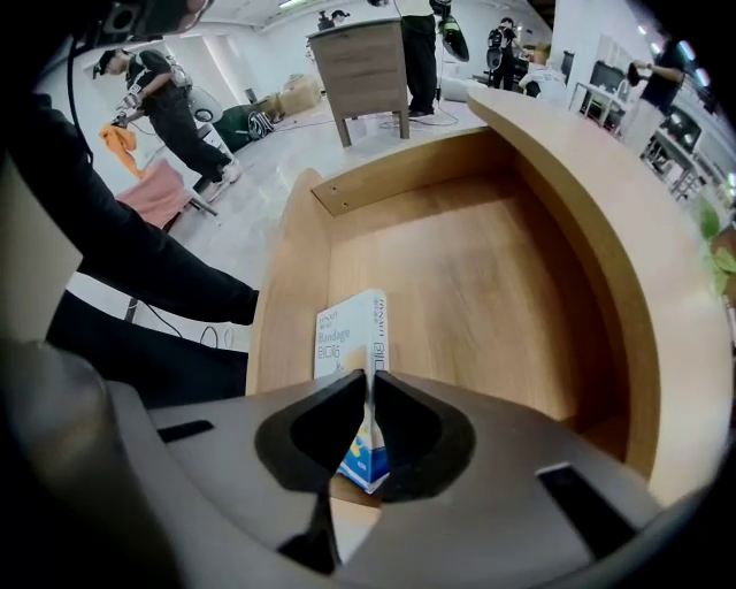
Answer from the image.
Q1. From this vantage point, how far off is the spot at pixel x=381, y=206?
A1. 24.4 centimeters.

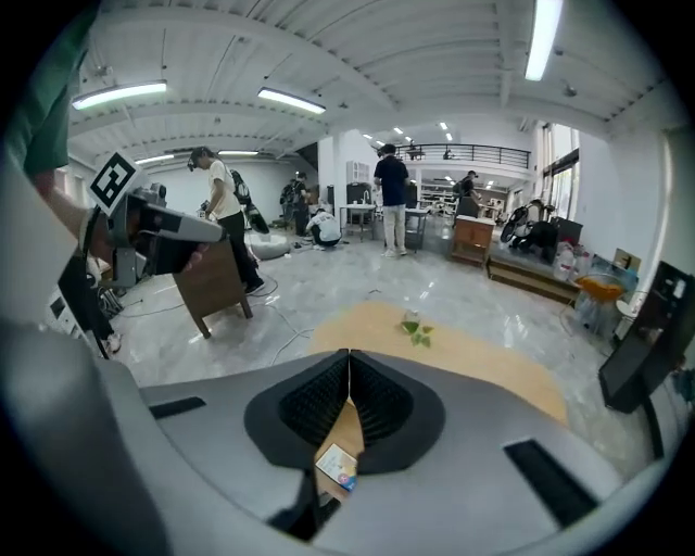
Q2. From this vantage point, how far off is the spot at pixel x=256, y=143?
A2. 386.2 centimeters.

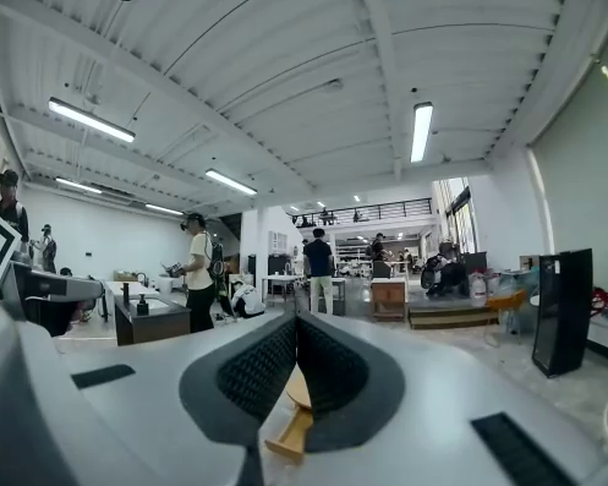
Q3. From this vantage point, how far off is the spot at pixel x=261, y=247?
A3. 498.1 centimeters.

